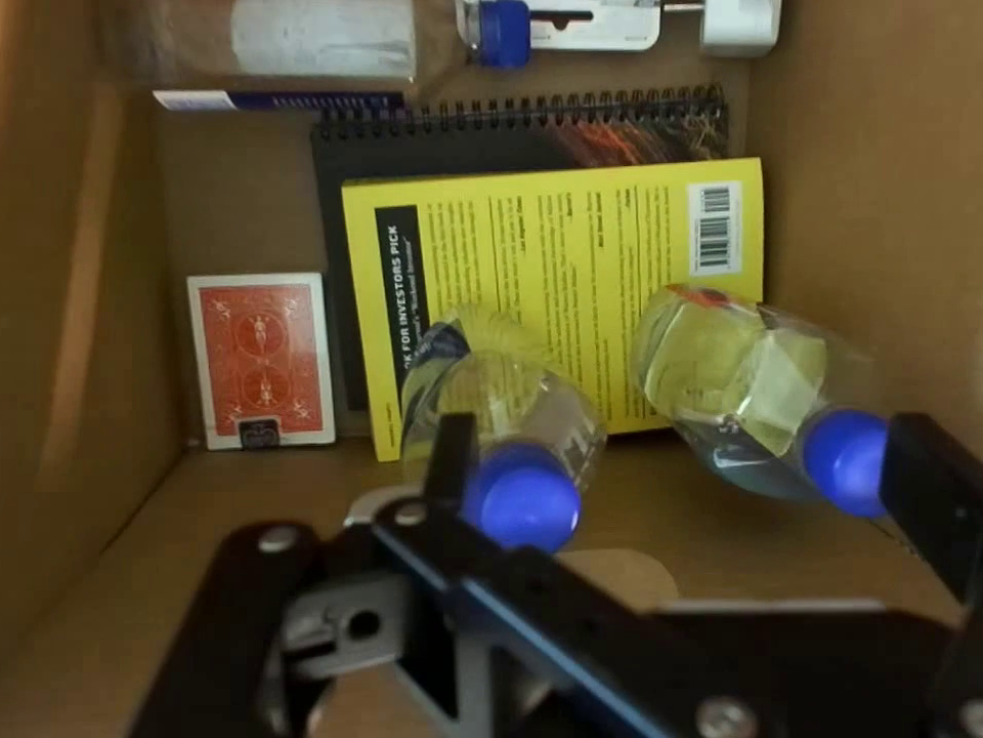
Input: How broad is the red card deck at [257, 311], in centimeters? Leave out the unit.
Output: 6.4
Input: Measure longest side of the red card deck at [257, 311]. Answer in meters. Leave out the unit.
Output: 0.090
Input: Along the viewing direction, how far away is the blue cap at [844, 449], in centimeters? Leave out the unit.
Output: 22.7
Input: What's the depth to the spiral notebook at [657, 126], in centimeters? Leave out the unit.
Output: 39.6
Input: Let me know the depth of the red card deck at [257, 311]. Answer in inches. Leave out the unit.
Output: 15.0
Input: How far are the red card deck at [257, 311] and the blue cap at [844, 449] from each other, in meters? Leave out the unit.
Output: 0.287
